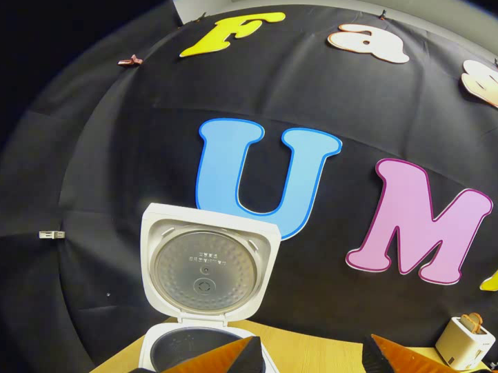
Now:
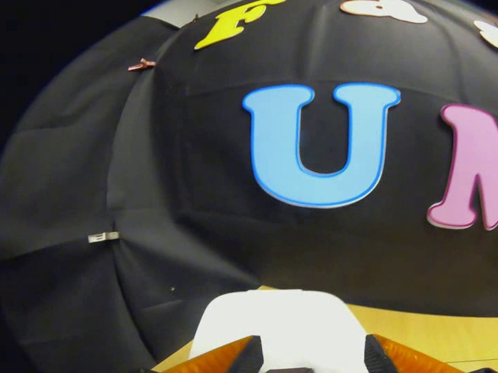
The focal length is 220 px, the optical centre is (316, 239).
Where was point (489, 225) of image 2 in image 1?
[403, 271]
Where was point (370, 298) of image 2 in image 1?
[289, 323]
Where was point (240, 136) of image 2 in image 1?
[190, 161]
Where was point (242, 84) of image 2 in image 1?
[204, 108]
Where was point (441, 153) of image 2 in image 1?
[370, 203]
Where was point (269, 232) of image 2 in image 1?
hidden
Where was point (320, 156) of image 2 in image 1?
[257, 195]
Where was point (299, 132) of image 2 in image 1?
[243, 168]
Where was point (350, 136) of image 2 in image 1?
[287, 181]
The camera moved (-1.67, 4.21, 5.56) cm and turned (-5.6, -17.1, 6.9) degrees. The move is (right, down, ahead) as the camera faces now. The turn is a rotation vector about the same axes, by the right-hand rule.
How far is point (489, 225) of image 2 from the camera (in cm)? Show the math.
In image 1: (403, 271)
Lens distortion: too large to triangulate
Depth by eye: about 39.2 cm
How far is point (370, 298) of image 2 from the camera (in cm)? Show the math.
In image 1: (289, 323)
Lens distortion: too large to triangulate
Depth by eye: about 57.8 cm
